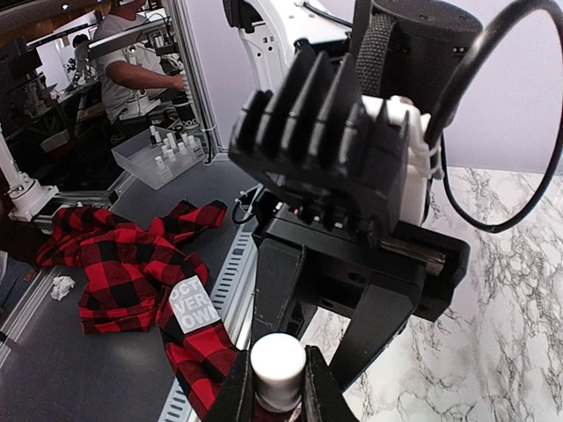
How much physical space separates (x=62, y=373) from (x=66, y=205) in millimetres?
518

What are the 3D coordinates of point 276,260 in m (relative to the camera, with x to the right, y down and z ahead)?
(0.001, 0.021, 0.118)

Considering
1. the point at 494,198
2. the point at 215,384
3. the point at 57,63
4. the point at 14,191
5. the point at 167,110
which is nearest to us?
the point at 215,384

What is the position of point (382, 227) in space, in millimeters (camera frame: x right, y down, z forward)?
(28, 5, 76)

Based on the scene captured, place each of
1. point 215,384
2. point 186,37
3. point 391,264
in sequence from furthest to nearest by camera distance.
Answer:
1. point 186,37
2. point 215,384
3. point 391,264

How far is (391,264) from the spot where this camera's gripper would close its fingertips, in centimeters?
5.6

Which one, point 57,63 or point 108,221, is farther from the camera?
point 57,63

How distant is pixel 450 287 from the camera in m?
0.12

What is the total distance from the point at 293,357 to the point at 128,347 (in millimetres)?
422

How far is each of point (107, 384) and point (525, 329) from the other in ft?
2.00

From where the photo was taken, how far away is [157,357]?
0.38m

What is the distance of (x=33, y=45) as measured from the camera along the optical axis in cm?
236.8

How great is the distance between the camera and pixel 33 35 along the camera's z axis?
258.4 cm

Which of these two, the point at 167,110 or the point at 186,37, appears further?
the point at 167,110

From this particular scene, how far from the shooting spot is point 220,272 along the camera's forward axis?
491mm

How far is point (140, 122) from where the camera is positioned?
3.959 feet

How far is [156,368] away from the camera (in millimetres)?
363

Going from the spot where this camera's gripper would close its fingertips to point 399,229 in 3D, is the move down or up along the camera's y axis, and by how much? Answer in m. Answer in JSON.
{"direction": "up", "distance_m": 0.043}

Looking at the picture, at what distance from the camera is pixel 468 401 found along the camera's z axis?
0.856 ft

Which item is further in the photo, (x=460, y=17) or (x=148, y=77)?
(x=148, y=77)

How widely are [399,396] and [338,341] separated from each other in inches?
4.33

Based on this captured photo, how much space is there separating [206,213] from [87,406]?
1.259 ft

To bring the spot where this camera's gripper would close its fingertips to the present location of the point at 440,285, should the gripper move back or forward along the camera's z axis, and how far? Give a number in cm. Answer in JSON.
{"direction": "forward", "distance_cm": 2.4}

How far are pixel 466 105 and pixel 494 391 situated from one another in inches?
22.98

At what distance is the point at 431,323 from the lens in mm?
356

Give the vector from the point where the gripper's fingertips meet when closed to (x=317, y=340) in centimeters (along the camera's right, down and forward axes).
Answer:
(5.5, 12.1, 27.6)

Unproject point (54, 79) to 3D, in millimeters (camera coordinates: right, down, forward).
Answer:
(-2586, -1516, 2698)
